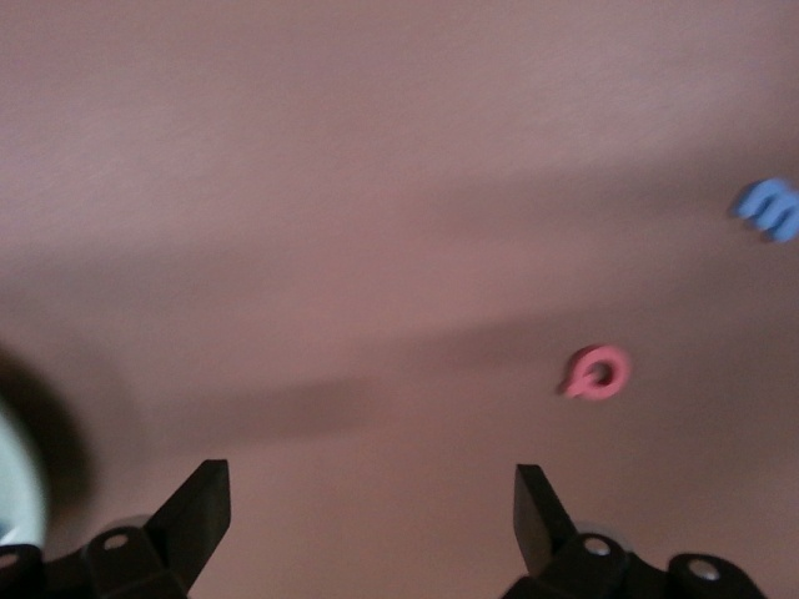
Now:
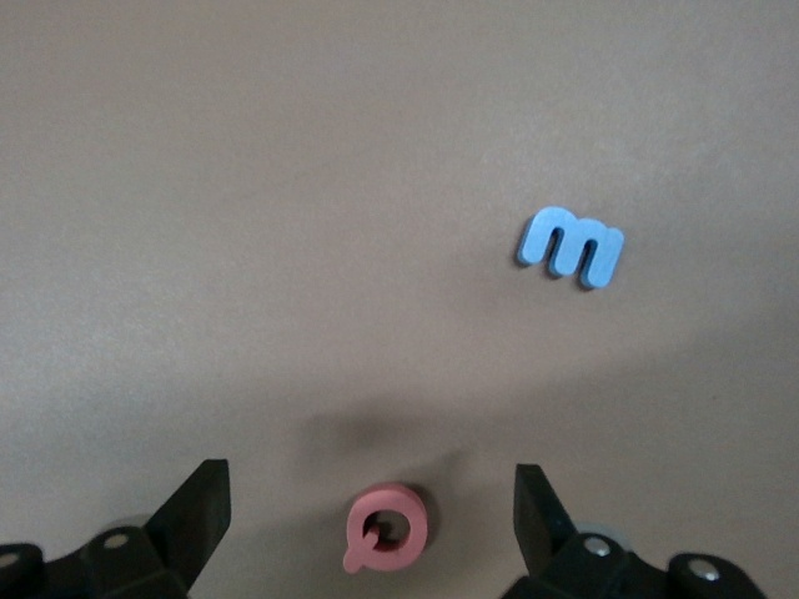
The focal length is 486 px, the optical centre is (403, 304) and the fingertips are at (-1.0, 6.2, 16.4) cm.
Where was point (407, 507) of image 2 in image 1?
[621, 358]
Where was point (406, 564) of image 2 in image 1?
[612, 393]
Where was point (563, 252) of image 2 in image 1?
[767, 212]
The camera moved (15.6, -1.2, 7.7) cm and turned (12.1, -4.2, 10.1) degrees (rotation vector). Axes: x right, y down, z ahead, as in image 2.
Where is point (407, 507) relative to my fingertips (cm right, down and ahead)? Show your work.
Same point in image 1: (621, 358)
Lens distortion: small
Corrected for the turn = (621, 358) rotated by (-12.1, 4.2, -10.1) degrees = (691, 423)
Shift in x = 691 - 407 = 284 px
Pixels from centre = 691 - 403 = 288 px
Depth = (focal length * move right - pixels from centre * move ahead) / shift = (486 * 15.6 - 288 * 7.7) / 284 = (7581.6 - 2217.6) / 284 = 5364 / 284 = 18.9 cm
Right of the camera = (x - centre x) * depth / focal length = (407 - 403) * 18.9 / 486 = 0.2 cm
Down from the camera = (y - centre y) * depth / focal length = (507 - 304) * 18.9 / 486 = 7.9 cm
Offset = (right, down, depth) - fingertips = (0.2, 7.9, 18.9) - (-1.0, 6.2, 16.4) = (1.2, 1.7, 2.5) cm
Between the fingers? no
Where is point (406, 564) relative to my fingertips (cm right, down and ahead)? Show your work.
Same point in image 1: (612, 393)
Lens distortion: small
Corrected for the turn = (612, 393) rotated by (-12.1, 4.2, -10.1) degrees = (692, 464)
Shift in x = 692 - 406 = 286 px
Pixels from centre = 692 - 403 = 289 px
Depth = (focal length * move right - pixels from centre * move ahead) / shift = (486 * 15.6 - 289 * 7.7) / 286 = (7581.6 - 2225.3) / 286 = 5356.3 / 286 = 18.7 cm
Right of the camera = (x - centre x) * depth / focal length = (406 - 403) * 18.7 / 486 = 0.1 cm
Down from the camera = (y - centre y) * depth / focal length = (564 - 304) * 18.7 / 486 = 10.0 cm
Offset = (right, down, depth) - fingertips = (0.1, 10.0, 18.7) - (-1.0, 6.2, 16.4) = (1.1, 3.8, 2.3) cm
Between the fingers? no
